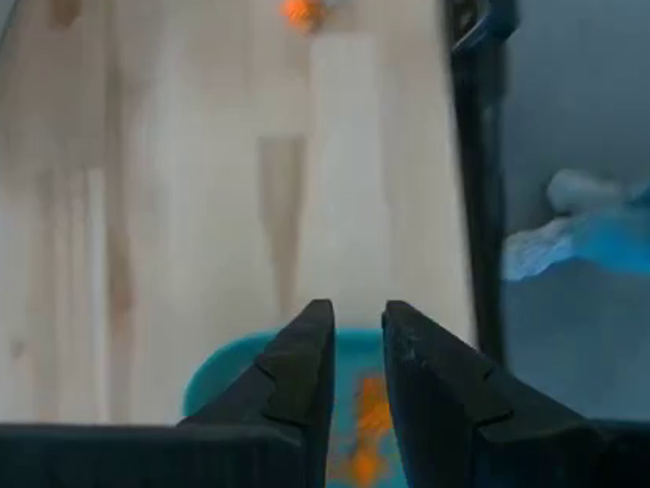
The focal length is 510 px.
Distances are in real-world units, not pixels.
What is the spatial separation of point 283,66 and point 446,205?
14.2 cm

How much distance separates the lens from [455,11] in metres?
0.330

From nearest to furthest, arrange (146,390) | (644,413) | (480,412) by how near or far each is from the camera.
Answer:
(480,412), (146,390), (644,413)

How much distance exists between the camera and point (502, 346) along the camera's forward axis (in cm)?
33.6

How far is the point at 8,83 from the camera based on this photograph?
30.3 cm

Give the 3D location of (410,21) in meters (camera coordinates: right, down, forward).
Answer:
(0.059, -0.155, 0.350)

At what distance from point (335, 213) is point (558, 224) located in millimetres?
1003

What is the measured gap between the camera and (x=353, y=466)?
0.989ft

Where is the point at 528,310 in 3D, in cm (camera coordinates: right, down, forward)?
(48.2, 15.7, 120.5)

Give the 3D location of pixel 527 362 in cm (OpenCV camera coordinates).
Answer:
(47.2, 27.6, 119.0)

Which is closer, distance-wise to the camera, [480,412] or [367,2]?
[480,412]

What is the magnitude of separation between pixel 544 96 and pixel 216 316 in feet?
4.045

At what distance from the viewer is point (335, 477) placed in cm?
30.1

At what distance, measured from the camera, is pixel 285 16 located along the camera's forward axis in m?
0.336

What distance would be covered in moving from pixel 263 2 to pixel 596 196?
1077 mm

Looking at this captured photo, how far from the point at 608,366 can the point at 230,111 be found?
1.221 metres

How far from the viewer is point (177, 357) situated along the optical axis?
302 mm

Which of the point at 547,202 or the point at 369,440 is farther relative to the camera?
the point at 547,202

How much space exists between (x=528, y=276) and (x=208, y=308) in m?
1.059

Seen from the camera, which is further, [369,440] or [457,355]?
[369,440]

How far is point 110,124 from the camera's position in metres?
0.310

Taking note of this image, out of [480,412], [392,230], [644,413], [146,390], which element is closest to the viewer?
[480,412]

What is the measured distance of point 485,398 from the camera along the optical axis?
6.6cm
